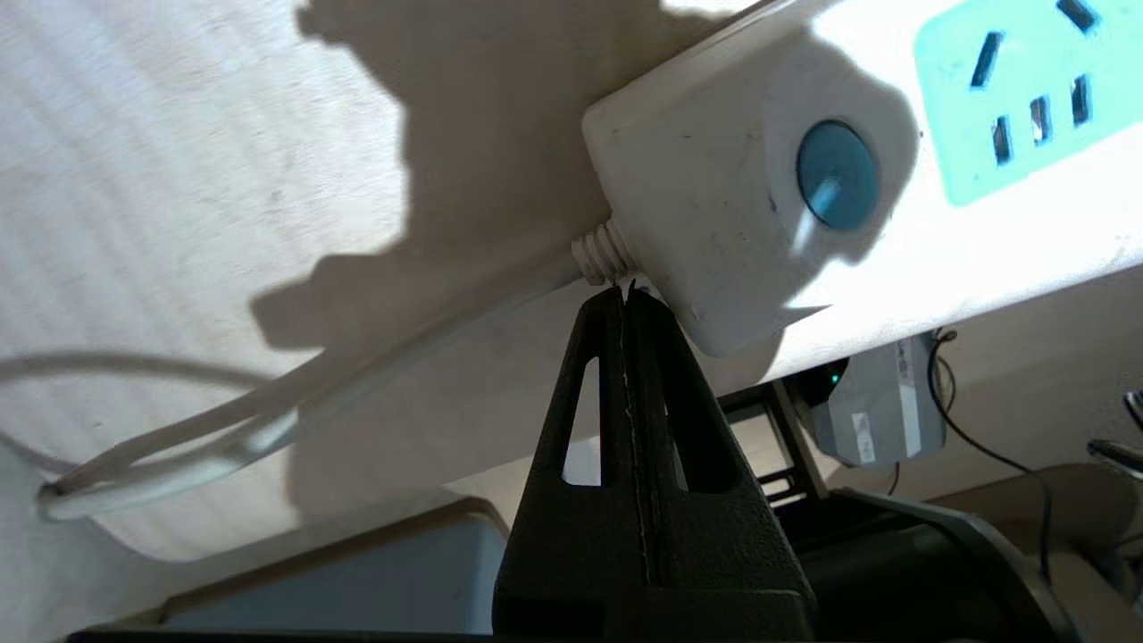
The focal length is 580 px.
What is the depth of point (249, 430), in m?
0.15
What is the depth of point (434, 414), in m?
0.16
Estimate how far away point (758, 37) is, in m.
0.10
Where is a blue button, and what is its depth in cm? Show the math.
Pixel: (835, 162)
Edge pixels: (829, 120), (844, 229)
Size in the image = sqrt((844 - 829)**2 + (229 - 120)**2) = 110 px
Actual size ~ 2.1 cm
Distance = focal length * actual size / size in the image = 580 * 2.1 / 110 = 11.1 cm
